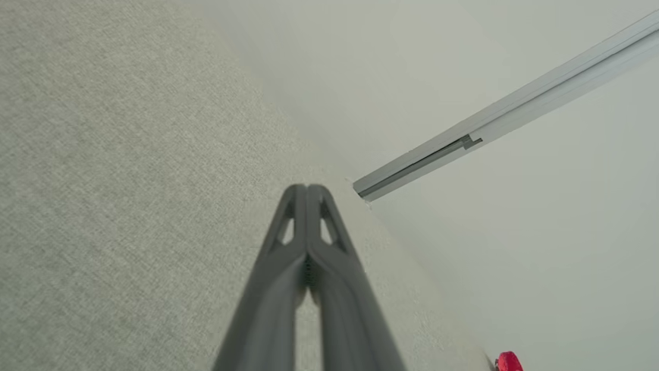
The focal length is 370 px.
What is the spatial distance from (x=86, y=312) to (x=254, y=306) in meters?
0.135

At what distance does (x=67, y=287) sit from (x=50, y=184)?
5.0 centimetres

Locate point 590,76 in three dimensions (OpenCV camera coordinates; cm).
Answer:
(43.8, -18.4, 62.7)

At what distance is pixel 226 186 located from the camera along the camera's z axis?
0.266 m

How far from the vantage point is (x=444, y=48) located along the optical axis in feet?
2.093

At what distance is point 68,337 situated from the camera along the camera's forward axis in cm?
15.1

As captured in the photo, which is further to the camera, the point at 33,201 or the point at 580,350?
the point at 580,350

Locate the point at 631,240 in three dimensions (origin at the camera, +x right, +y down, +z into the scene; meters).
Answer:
(0.618, 0.113, 0.778)

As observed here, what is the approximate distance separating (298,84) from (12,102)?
0.564 meters

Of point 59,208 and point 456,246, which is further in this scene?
point 456,246

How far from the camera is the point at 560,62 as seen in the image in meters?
0.622

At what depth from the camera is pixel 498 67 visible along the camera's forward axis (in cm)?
64.2

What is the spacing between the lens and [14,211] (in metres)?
0.153

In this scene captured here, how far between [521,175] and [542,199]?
7.3cm

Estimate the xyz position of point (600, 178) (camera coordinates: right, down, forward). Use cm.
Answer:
(51.6, -1.4, 72.0)

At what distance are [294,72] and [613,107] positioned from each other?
56.4 centimetres

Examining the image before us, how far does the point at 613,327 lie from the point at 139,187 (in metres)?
1.099

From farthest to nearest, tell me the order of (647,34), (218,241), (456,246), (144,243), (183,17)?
1. (456,246)
2. (647,34)
3. (183,17)
4. (218,241)
5. (144,243)

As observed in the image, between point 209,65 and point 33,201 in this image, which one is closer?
point 33,201

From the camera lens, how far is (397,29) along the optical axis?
2.072 ft

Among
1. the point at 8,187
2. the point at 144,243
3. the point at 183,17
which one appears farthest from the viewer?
the point at 183,17

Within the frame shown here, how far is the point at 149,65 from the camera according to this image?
0.264 metres

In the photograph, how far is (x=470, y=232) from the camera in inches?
32.84
